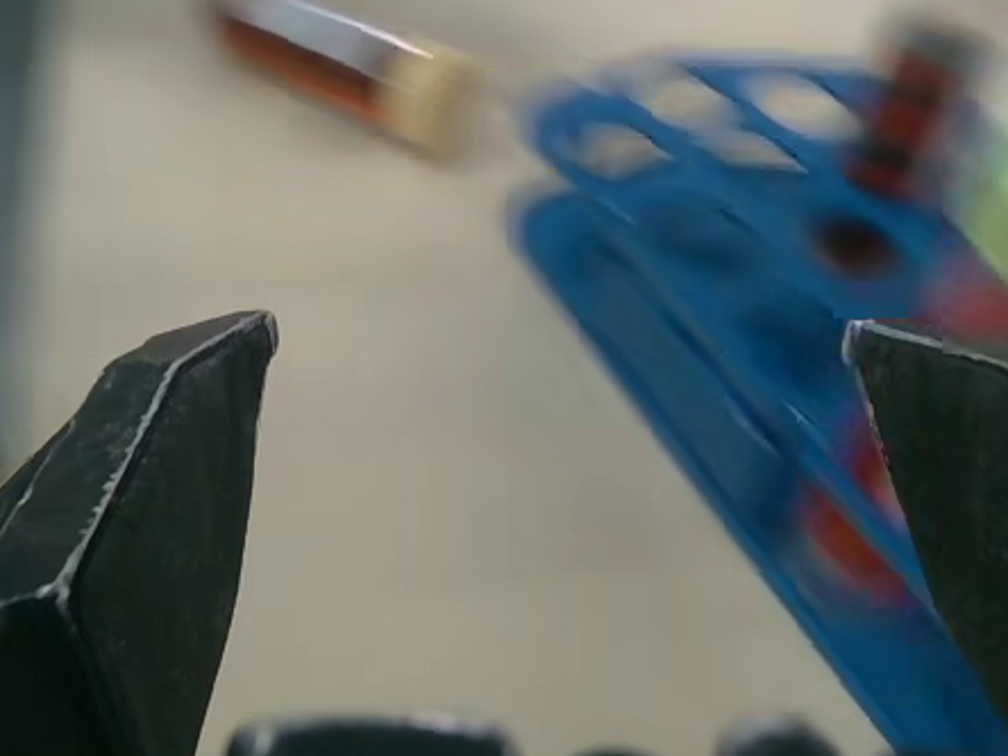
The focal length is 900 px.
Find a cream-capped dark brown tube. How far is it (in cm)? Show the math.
Position in the image: (407, 87)
Endpoints: (320, 101), (357, 24)
Size in pixels = √((357 − 320)² + (101 − 24)²) = 85 px
Physical size ≈ 2.9 cm
Distance from the camera = focal length × physical size ÷ size in pixels = 900 × 2.9 ÷ 85 = 30.7 cm
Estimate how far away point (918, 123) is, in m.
0.214
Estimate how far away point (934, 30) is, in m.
0.198
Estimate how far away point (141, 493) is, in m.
0.065
